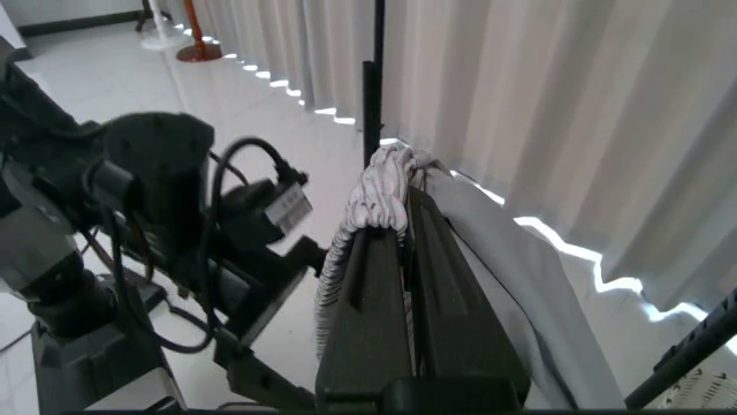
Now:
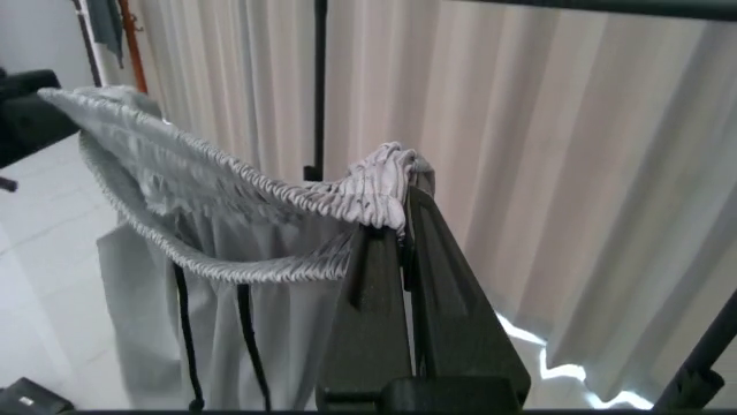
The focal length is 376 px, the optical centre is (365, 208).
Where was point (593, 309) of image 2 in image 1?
[661, 221]
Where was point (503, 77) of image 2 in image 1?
out of view
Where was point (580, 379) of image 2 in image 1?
[637, 291]
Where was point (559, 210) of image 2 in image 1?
[634, 115]
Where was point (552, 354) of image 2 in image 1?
[609, 269]
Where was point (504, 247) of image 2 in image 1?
[567, 158]
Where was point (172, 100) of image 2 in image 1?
[217, 15]
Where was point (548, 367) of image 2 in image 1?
[604, 281]
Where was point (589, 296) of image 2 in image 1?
[657, 208]
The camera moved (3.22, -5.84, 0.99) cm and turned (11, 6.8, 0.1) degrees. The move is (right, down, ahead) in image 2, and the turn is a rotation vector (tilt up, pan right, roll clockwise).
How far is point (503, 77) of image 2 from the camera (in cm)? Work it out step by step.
Match in image 1: out of view, so can't triangulate
Estimated depth ≈ 116.1 cm
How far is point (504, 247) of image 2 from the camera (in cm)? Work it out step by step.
Match in image 1: (567, 158)
Lens distortion: small
Without the rotation = (567, 158) rotated by (-11, -6.8, -0.1) degrees = (511, 231)
Disparity in y = 231 − 247 = -16 px
Pixels from centre = 231 − 208 = 23 px
Depth = (focal length × move down − pixels from centre × move ahead) ÷ disparity = (376 × (-5.84) − 23 × 0.99) ÷ (-16) = (-2195.84 − 22.77) ÷ (-16) = -2218.61 ÷ (-16) = 138.7 cm
